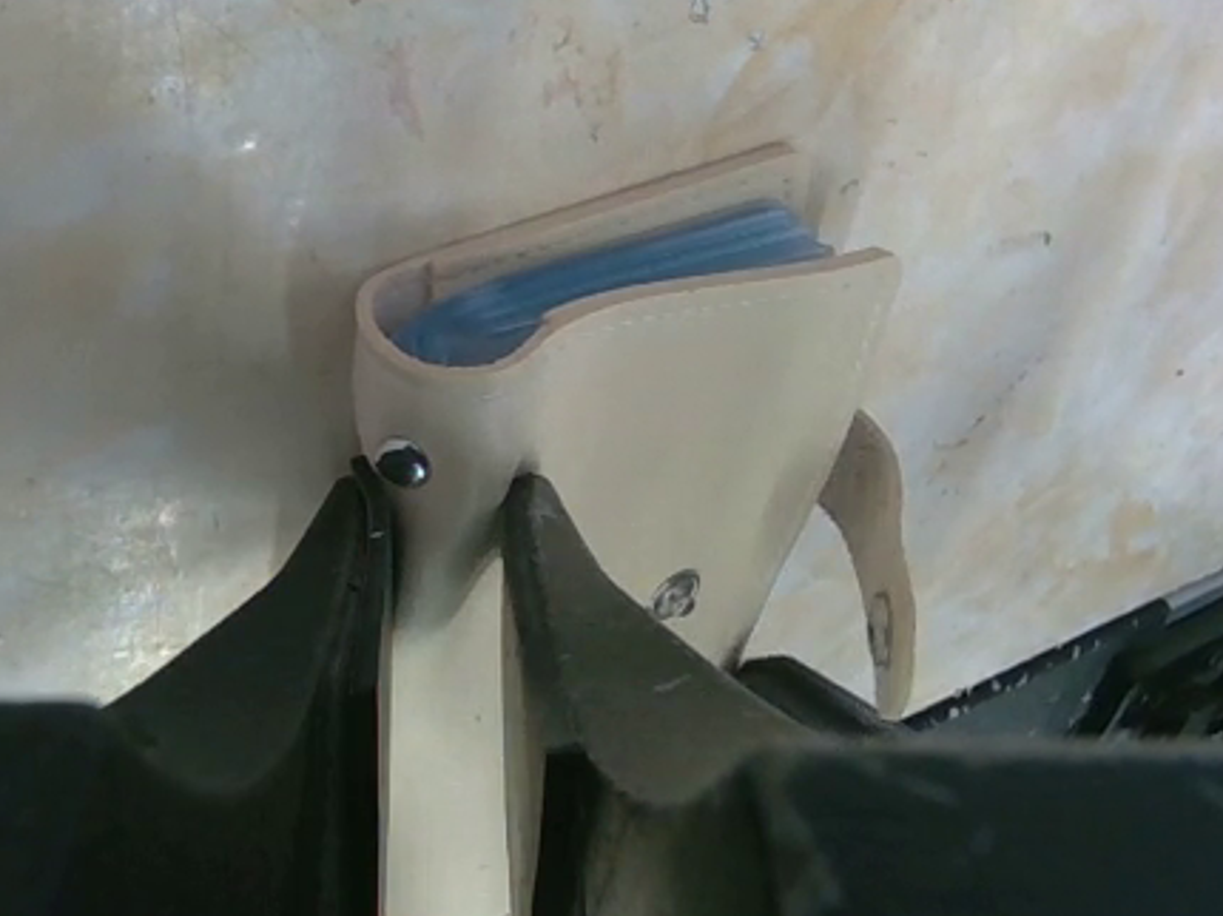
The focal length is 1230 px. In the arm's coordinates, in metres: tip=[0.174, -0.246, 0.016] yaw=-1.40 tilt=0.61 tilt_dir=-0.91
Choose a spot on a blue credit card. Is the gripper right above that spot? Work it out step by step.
Blue credit card: at (482, 322)
Going straight down, the gripper lands at: (446, 504)
Error right in the image ≈ 0.005 m
Error up in the image ≈ 0.023 m
Image right, in the arm's axes = (cos(yaw), sin(yaw)) = (cos(-1.40), sin(-1.40)) = (0.170, -0.985)
Image up, in the arm's axes = (-sin(yaw), cos(yaw)) = (0.985, 0.170)
Move = error right × image right + error up × image up = 0.005 × (0.170, -0.985) + 0.023 × (0.985, 0.170) = (0.024, -0.001) m
Target = tip + move = (0.174, -0.246) + (0.024, -0.001) = (0.198, -0.247) m
Distance to move = √(0.024² + (-0.001)²) = 0.024 m
Lined up (within 0.02 m)? 0.024 ≥ 0.02, so no
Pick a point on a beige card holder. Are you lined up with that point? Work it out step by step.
Beige card holder: at (672, 399)
Going straight down, the gripper lands at: (446, 504)
Error right in the image ≈ 0.029 m
Error up in the image ≈ 0.008 m
Image right, in the arm's axes = (cos(yaw), sin(yaw)) = (cos(-1.40), sin(-1.40)) = (0.170, -0.985)
Image up, in the arm's axes = (-sin(yaw), cos(yaw)) = (0.985, 0.170)
Move = error right × image right + error up × image up = 0.029 × (0.170, -0.985) + 0.008 × (0.985, 0.170) = (0.013, -0.027) m
Target = tip + move = (0.174, -0.246) + (0.013, -0.027) = (0.187, -0.273) m
Distance to move = √(0.013² + (-0.027)²) = 0.030 m
Lined up (within 0.02 m)? 0.030 ≥ 0.02, so no
